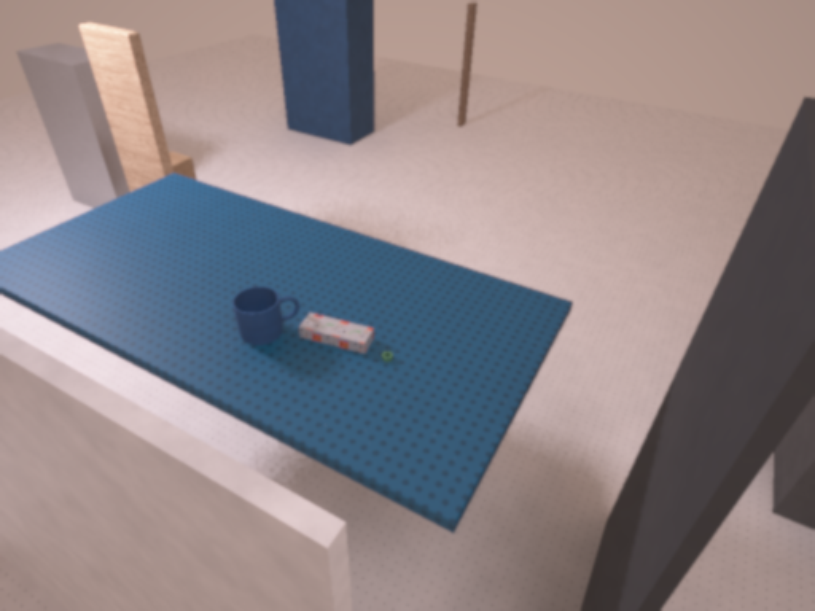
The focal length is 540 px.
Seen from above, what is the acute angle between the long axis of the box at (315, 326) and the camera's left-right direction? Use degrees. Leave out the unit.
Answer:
19
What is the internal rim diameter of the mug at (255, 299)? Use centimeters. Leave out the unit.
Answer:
8.3
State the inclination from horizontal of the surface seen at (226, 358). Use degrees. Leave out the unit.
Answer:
0
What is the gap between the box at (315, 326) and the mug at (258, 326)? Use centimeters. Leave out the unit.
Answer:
2.1
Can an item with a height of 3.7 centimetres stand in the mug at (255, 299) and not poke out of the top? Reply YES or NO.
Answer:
YES
